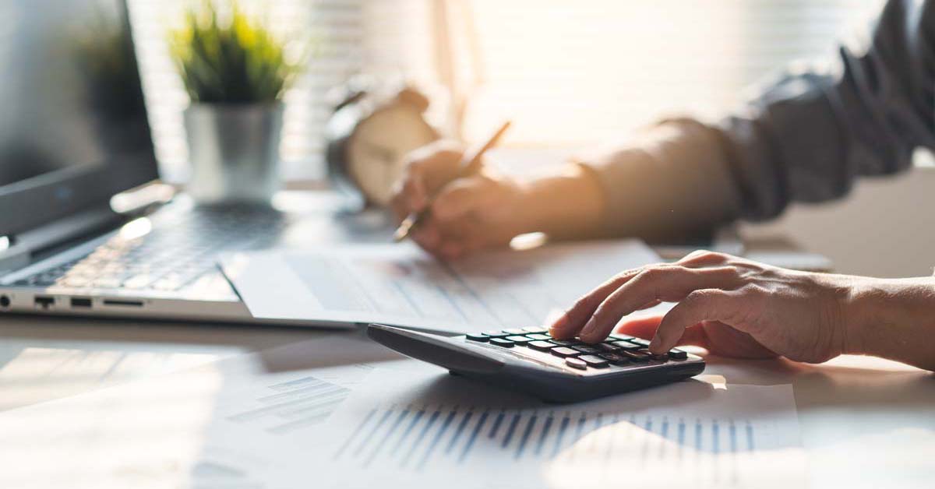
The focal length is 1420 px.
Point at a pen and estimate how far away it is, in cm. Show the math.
Position in the image: (463, 172)
Edge pixels: (393, 240), (509, 121)
Size in pixels = sqrt((509 - 393)**2 + (240 - 121)**2) = 166 px
True size ~ 11.8 cm
Distance from the camera = focal length * true size / size in pixels = 1420 * 11.8 / 166 = 100.9 cm
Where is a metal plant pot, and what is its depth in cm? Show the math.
Position in the image: (234, 152)
Edge pixels: (228, 202), (238, 105)
Size in pixels = sqrt((238 - 228)**2 + (202 - 105)**2) = 98 px
True size ~ 8.5 cm
Distance from the camera = focal length * true size / size in pixels = 1420 * 8.5 / 98 = 123.2 cm
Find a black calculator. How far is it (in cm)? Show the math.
Position in the image: (543, 361)
Edge pixels: (366, 333), (700, 372)
Size in pixels = sqrt((700 - 366)**2 + (372 - 333)**2) = 336 px
True size ~ 16.9 cm
Distance from the camera = focal length * true size / size in pixels = 1420 * 16.9 / 336 = 71.4 cm
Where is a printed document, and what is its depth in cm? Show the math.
Position in the image: (426, 285)
Edge pixels: (239, 289), (658, 259)
Size in pixels = sqrt((658 - 239)**2 + (289 - 259)**2) = 420 px
True size ~ 26.3 cm
Distance from the camera = focal length * true size / size in pixels = 1420 * 26.3 / 420 = 88.9 cm
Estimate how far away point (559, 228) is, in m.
1.057
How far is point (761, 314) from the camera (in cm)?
74.4
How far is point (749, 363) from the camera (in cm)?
76.7
